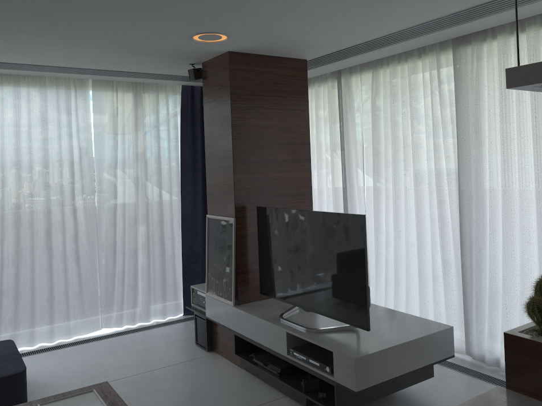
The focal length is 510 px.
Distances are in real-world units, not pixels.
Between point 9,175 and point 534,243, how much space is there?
4.48m

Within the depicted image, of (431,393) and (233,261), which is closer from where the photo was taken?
(431,393)

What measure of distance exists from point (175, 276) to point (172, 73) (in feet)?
7.22

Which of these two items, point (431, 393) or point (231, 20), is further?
point (431, 393)

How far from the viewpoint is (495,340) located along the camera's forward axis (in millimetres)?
3891

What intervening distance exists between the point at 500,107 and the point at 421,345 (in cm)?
179

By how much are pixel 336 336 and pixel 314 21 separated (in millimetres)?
2051

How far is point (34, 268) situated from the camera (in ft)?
15.9

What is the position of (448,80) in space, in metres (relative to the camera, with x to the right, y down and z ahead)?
(1.44, -1.00, 4.02)

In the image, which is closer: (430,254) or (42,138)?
(430,254)

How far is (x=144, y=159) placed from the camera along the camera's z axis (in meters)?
5.37

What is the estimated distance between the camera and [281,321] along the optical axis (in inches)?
144

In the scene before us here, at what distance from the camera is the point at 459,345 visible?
13.7ft

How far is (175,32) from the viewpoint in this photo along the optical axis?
3.40m

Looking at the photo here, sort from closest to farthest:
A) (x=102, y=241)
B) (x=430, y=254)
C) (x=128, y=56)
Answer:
(x=128, y=56)
(x=430, y=254)
(x=102, y=241)

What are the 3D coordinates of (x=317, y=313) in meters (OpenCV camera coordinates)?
(0.32, 0.75, 3.50)

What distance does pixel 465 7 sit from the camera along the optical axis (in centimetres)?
305

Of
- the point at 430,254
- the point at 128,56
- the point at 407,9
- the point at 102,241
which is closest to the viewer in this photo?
the point at 407,9

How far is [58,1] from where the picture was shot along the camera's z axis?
8.89 ft

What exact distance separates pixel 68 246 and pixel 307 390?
288 cm

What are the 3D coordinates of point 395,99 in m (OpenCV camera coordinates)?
(1.13, -0.94, 4.51)

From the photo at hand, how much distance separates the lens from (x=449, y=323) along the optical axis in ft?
13.9

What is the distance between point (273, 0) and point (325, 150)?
271cm
